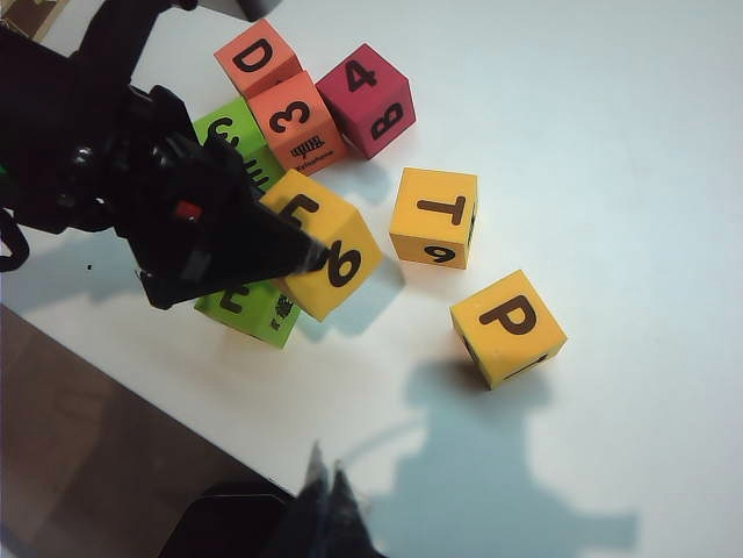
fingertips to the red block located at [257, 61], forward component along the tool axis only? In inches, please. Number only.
14.8
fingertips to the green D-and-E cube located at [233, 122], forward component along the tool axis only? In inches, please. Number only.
13.2
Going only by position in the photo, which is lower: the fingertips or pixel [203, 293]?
the fingertips
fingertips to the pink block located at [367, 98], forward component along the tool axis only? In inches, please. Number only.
13.1
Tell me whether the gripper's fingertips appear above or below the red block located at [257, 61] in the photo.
below
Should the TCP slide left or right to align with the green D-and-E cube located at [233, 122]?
left
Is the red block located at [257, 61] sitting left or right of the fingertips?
left
